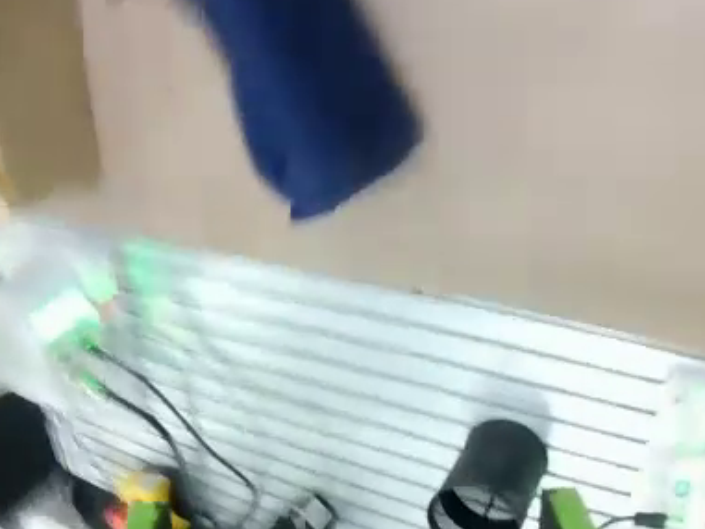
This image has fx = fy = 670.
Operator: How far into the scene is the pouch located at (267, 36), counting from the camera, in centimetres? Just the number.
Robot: 28.8
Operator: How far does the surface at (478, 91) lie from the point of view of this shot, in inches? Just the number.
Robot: 12.9
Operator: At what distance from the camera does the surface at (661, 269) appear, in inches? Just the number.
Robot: 12.5
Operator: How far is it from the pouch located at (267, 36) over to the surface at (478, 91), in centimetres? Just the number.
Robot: 11.0
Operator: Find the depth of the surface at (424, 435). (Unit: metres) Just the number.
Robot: 0.611
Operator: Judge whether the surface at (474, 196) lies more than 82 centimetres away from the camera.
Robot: no
